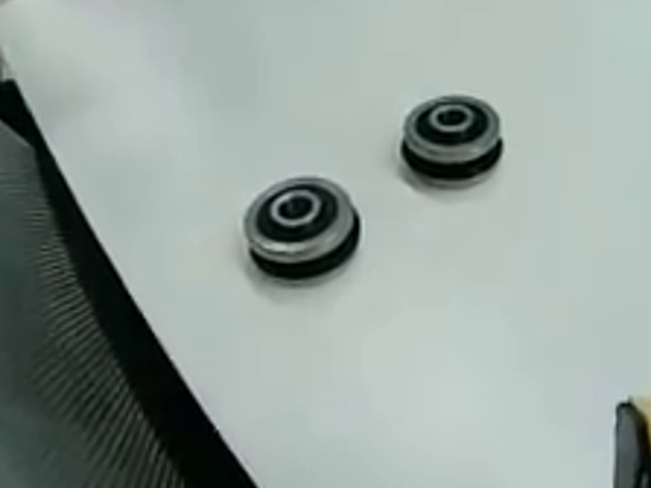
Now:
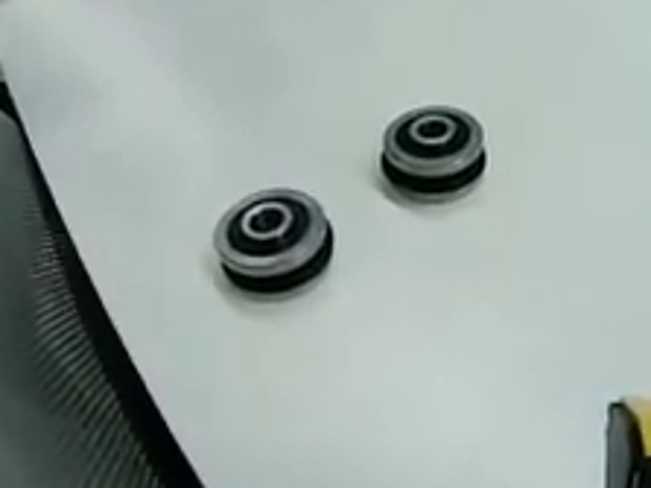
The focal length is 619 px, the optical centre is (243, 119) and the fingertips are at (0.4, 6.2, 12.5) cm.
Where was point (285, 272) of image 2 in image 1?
[313, 258]
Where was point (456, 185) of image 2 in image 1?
[474, 172]
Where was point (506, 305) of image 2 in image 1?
[527, 286]
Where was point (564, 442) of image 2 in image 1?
[573, 437]
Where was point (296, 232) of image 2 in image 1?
[324, 219]
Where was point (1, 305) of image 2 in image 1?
out of view
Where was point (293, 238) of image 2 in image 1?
[321, 225]
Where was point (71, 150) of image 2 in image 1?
[81, 147]
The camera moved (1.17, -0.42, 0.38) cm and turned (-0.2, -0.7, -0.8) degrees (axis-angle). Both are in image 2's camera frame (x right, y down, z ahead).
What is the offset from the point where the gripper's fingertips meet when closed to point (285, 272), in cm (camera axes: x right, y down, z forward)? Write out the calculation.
Match in image 1: (313, 258)
Lens distortion: small
With the camera's turn undone = (313, 258) rotated by (0.2, 0.7, 0.8) degrees = (319, 257)
Disparity in x = 319 - 285 = 34 px
Pixels from centre = 319 - 243 = 76 px
Depth = (focal length * move right - pixels from centre * move ahead) / disparity = (619 * 1.17 - 76 * 0.38) / 34 = (724.23 - 28.88) / 34 = 695.35 / 34 = 20.5 cm
Right of the camera: about 1.4 cm
Down from the camera: about 5.2 cm
Offset = (right, down, depth) - fingertips = (1.4, 5.2, 20.5) - (0.4, 6.2, 12.5) = (1.0, -1.0, 8.0) cm
Would the fingertips close on that exact spot? no
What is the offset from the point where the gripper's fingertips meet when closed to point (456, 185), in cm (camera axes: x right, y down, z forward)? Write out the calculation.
Match in image 1: (474, 172)
Lens distortion: too large to triangulate
Estimated depth: about 23.3 cm
Right of the camera: about 8.4 cm
Down from the camera: about 2.6 cm
Offset = (right, down, depth) - fingertips = (8.4, 2.6, 23.3) - (0.4, 6.2, 12.5) = (8.0, -3.6, 10.8) cm
Would the fingertips close on that exact spot? no
